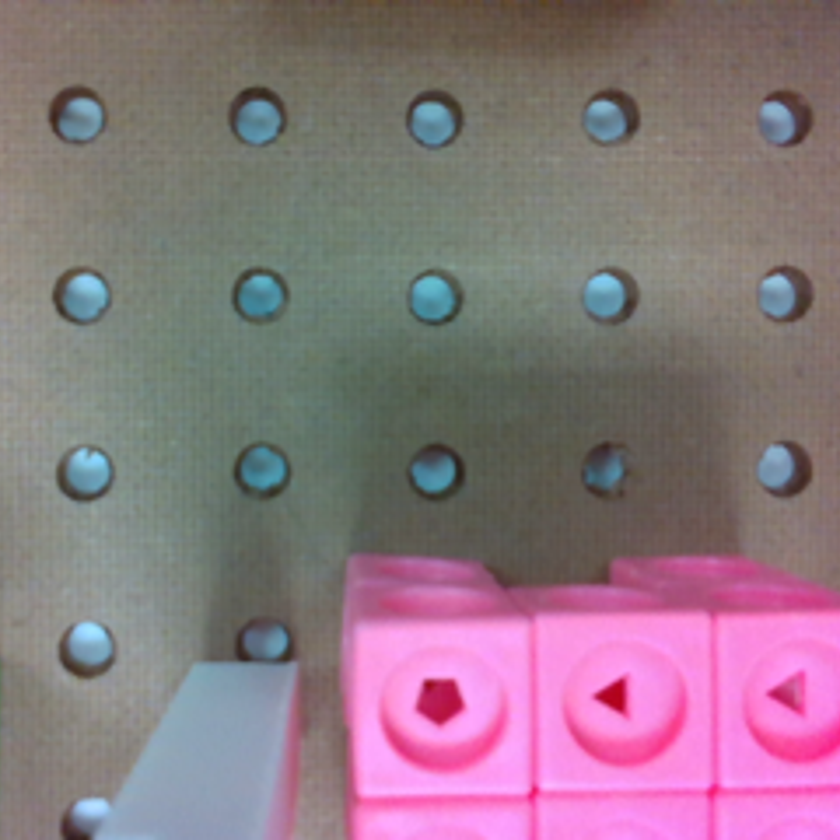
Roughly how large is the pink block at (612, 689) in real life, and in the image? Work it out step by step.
Physical size ≈ 2.3 cm
Edge pixels: (612, 589), (612, 789)
Size in pixels = 789 - 589 = 200 px
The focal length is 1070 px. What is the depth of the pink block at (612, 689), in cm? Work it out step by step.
Distance from the camera = focal length × physical size / size in pixels = 1070 × 2.3 / 200 = 12.3 cm
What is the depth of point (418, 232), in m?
0.15
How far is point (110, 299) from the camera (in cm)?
15.4
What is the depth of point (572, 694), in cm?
11.8
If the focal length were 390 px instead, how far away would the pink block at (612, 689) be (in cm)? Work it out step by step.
Distance from the camera = focal length × physical size / size in pixels = 390 × 2.3 / 200 = 4.5 cm
